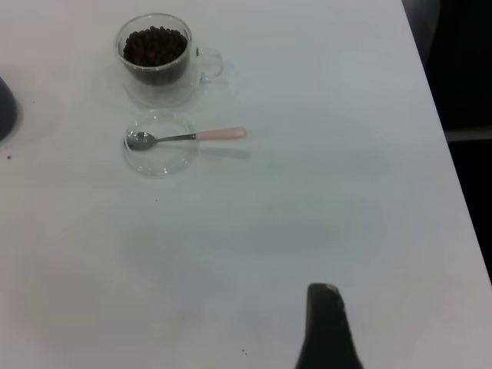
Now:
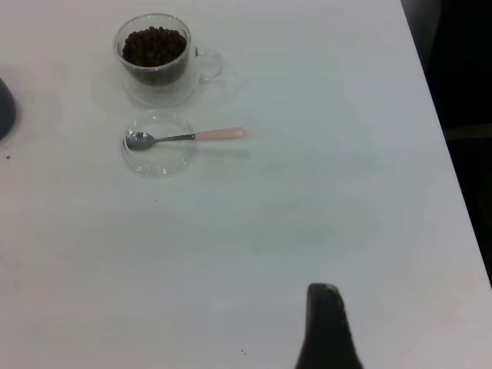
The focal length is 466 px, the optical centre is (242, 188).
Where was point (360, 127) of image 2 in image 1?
[361, 127]
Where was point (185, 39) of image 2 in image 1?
[186, 39]
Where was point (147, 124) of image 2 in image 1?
[148, 123]
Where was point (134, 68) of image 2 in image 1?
[134, 67]
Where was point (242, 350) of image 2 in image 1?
[243, 351]
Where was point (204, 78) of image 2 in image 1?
[205, 78]
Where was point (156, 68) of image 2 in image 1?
[157, 68]
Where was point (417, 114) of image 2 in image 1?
[418, 114]
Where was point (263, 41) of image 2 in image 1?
[264, 41]
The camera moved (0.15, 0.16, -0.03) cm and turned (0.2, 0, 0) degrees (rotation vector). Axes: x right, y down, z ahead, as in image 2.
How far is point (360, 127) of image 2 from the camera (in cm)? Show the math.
Same point in image 1: (361, 127)
Lens distortion: small
Without the rotation = (361, 127) rotated by (-0.2, 0, 0) degrees = (361, 129)
Parallax in y = 129 - 127 = 2 px, too small to triangulate
Depth ~ 56.2 cm
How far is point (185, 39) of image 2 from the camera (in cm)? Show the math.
Same point in image 1: (186, 39)
Lens distortion: small
Without the rotation = (186, 39) rotated by (-0.2, 0, 0) degrees = (186, 41)
Parallax in y = 41 - 39 = 2 px, too small to triangulate
Depth ~ 53.8 cm
